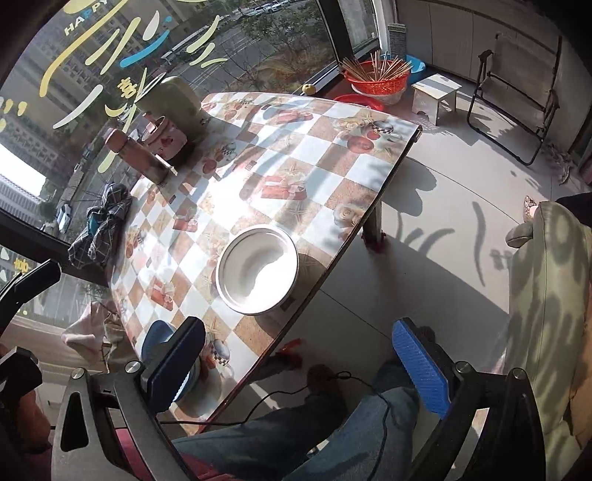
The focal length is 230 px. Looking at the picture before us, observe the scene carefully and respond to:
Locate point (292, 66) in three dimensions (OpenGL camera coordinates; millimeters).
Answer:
(-39, 1186, -1101)

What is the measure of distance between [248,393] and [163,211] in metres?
0.779

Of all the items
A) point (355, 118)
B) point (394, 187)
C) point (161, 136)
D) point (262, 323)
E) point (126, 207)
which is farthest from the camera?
point (394, 187)

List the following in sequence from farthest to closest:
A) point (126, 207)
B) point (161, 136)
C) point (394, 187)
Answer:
point (394, 187) → point (126, 207) → point (161, 136)

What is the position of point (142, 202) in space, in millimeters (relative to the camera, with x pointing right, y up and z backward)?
(-493, 160, -589)

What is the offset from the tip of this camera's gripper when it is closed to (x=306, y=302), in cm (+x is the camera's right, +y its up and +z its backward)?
(1.0, -3.7, -19.8)

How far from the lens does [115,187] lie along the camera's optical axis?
1.832ft

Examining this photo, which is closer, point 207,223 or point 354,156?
point 354,156

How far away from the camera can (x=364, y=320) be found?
78.3 cm

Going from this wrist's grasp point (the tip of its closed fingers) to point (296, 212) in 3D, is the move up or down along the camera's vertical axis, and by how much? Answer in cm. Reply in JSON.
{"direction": "up", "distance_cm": 10.3}

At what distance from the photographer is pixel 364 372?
715 millimetres

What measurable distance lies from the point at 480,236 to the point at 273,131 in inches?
34.12

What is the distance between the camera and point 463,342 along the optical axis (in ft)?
2.044

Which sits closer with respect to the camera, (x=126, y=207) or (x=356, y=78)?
(x=126, y=207)

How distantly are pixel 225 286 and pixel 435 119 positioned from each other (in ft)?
4.173

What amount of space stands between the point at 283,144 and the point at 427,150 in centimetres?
86.0

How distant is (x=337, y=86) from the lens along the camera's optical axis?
1084 millimetres

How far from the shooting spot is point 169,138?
48.0cm

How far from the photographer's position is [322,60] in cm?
108.8

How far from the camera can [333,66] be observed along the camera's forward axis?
3.556 feet

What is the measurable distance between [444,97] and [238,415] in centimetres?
179.3

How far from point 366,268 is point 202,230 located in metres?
0.619

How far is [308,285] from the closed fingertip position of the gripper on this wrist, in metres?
0.199

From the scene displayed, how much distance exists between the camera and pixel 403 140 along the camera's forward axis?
34.1 cm

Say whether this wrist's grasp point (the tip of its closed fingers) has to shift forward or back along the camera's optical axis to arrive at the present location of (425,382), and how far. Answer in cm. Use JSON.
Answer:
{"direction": "back", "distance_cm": 5.9}

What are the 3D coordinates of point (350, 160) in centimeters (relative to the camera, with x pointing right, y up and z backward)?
(9.2, 16.1, -37.0)
